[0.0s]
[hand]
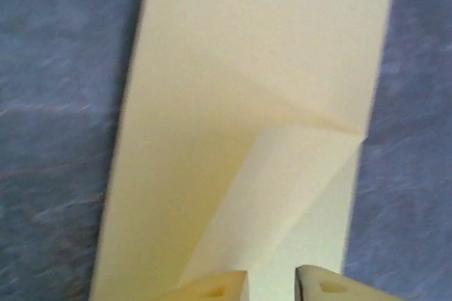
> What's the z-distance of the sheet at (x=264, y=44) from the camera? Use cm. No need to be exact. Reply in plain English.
I'd say 12cm.
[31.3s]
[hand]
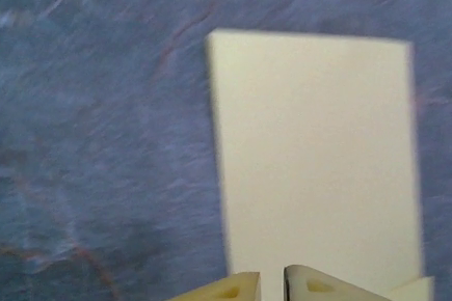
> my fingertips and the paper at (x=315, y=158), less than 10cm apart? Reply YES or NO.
YES
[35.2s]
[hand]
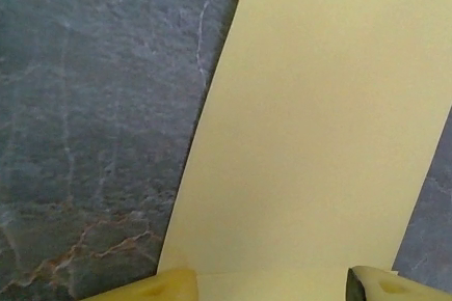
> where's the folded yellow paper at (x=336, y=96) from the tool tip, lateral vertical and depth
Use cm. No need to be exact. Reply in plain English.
Go 2cm right, 3cm up and 4cm forward.
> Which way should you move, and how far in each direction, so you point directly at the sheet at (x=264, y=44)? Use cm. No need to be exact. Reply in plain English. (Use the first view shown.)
The offset is 0cm left and 4cm up.
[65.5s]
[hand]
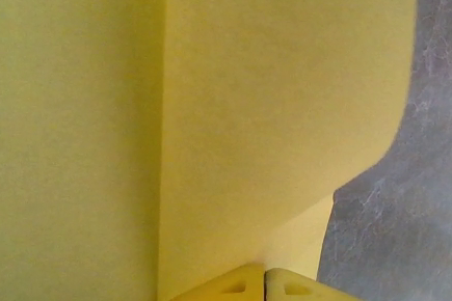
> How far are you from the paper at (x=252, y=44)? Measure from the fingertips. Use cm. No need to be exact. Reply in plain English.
Estimated at 6cm.
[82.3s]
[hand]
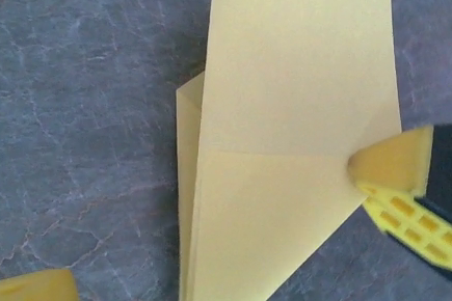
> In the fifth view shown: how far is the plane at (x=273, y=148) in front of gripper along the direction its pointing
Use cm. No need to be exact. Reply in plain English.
9cm from the fingertips.
